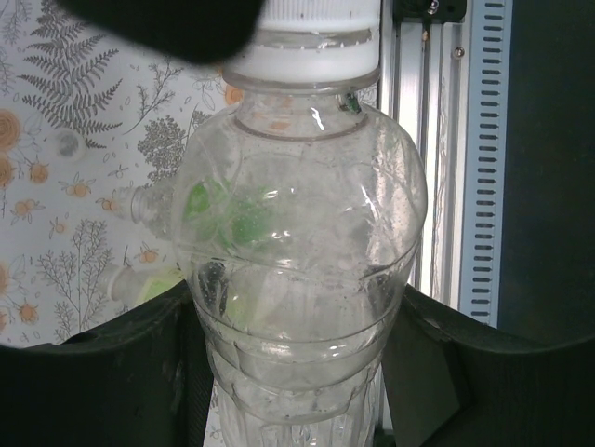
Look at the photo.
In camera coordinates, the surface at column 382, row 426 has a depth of 367 millimetres.
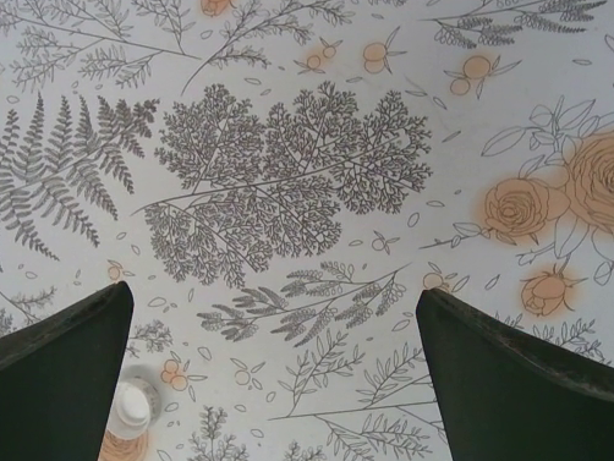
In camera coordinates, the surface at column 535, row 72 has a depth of 221 millimetres.
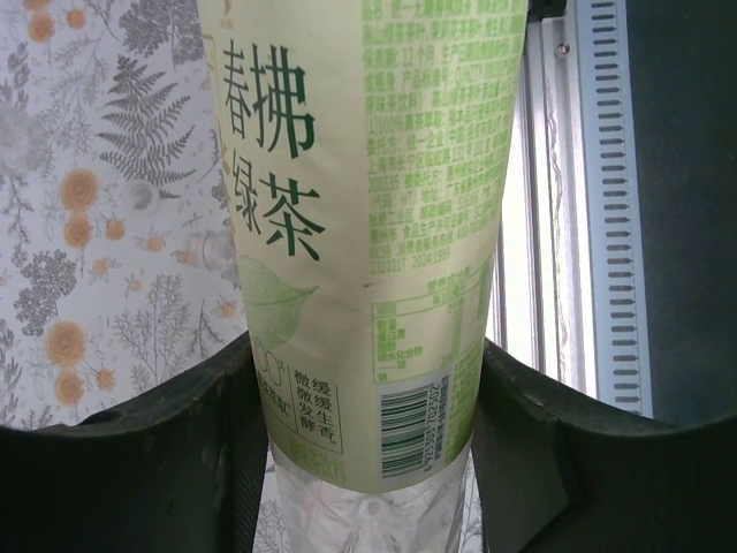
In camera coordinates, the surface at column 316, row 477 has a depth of 105 millimetres.
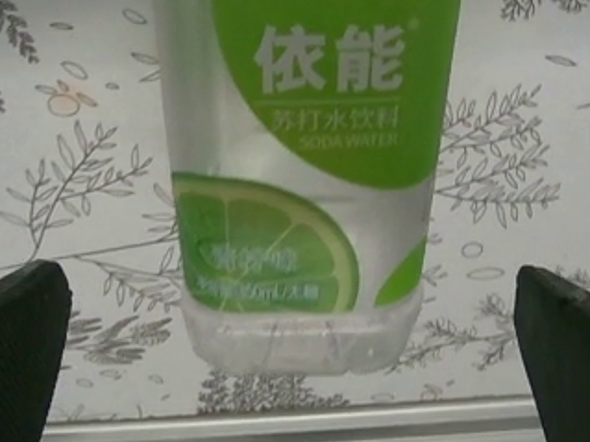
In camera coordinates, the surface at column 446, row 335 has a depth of 247 millimetres.
